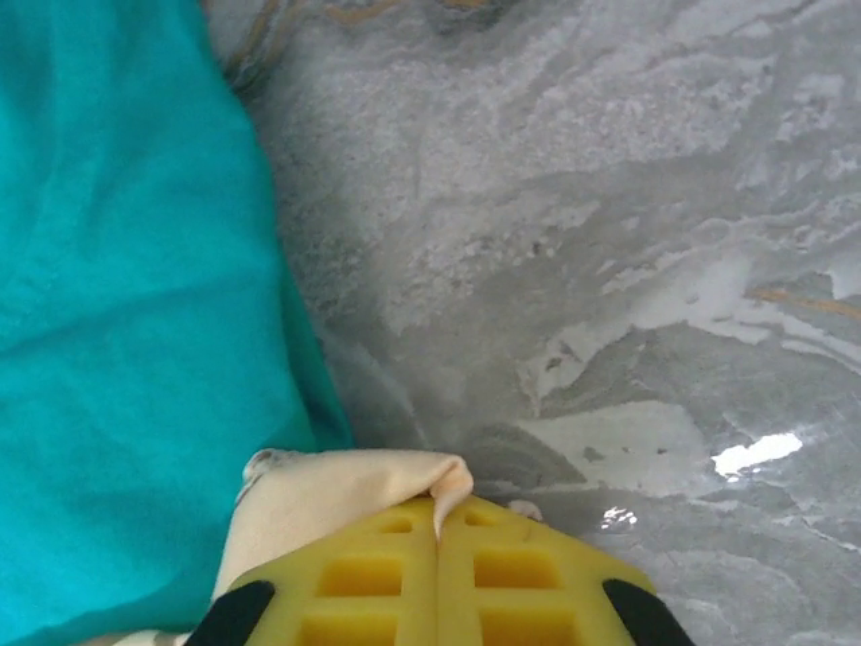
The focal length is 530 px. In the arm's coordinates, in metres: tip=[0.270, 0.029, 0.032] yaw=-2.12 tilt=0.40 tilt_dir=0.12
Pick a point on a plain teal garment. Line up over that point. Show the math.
Plain teal garment: pixel (159, 355)
Where the gripper would land: (461, 477)
Offset right in the image ~ -0.047 m
Offset up in the image ~ 0.031 m
Image right, in the arm's axes = (cos(yaw), sin(yaw)) = (cos(-2.12), sin(-2.12)) = (-0.522, -0.853)
Image up, in the arm's axes = (-sin(yaw), cos(yaw)) = (0.853, -0.522)
Move = offset right * image right + offset up * image up = -0.047 * (-0.522, -0.853) + 0.031 * (0.853, -0.522) = (0.051, 0.024) m
Goal = tip + move = (0.270, 0.029) + (0.051, 0.024) = (0.321, 0.053) m
Length of the move = sqrt(0.051**2 + 0.024**2) = 0.056 m
Lined up to begin with (within 0.02 m)? 0.056 >= 0.02, so no
